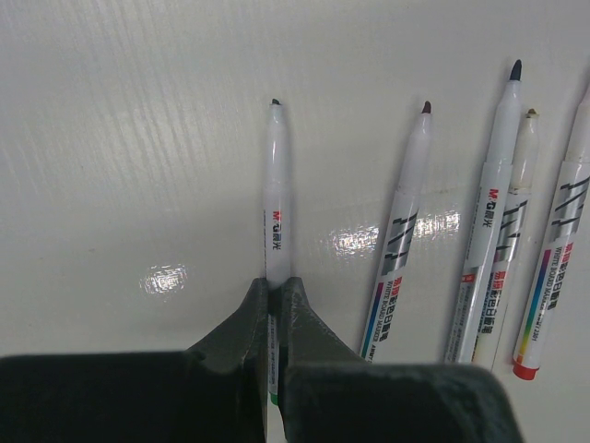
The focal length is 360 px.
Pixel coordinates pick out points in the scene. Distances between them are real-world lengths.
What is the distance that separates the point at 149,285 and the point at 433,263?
119mm

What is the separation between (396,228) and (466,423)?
0.363 ft

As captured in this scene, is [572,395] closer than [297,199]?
No

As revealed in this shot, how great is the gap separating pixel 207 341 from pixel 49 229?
0.097 meters

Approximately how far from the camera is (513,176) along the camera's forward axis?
13.6 centimetres

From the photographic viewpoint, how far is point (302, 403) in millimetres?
34

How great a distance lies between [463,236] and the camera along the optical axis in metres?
0.147

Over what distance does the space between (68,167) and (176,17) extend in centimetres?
6.6

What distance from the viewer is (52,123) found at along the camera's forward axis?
0.414ft

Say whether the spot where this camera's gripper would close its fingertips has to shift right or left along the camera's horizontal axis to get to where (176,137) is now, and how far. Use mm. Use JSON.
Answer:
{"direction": "left", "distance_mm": 36}

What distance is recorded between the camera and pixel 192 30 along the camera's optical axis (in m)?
0.119

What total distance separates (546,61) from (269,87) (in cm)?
10.0

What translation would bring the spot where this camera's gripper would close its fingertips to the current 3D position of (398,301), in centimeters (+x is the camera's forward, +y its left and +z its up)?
(0.7, -5.1, -0.8)

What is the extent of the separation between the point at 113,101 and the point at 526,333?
192mm

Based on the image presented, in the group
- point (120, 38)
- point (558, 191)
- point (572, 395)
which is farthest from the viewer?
point (572, 395)

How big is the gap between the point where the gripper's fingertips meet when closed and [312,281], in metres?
0.014

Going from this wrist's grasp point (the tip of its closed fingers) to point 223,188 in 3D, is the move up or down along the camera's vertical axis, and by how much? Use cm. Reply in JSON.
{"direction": "up", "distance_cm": 3.8}

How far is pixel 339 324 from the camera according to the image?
15.7 cm

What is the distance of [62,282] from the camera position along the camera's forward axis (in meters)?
0.145

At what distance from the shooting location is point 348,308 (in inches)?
6.10

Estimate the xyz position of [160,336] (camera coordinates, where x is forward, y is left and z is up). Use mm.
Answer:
(155, 60, -48)

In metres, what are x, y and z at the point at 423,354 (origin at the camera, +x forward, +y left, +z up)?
(0.165, -0.057, -0.060)

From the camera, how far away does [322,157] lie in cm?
13.4

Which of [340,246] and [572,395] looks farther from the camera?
[572,395]

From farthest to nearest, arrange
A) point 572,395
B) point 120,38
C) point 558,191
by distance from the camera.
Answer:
point 572,395
point 558,191
point 120,38

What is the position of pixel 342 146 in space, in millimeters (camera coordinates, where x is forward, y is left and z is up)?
(133, -16, 29)
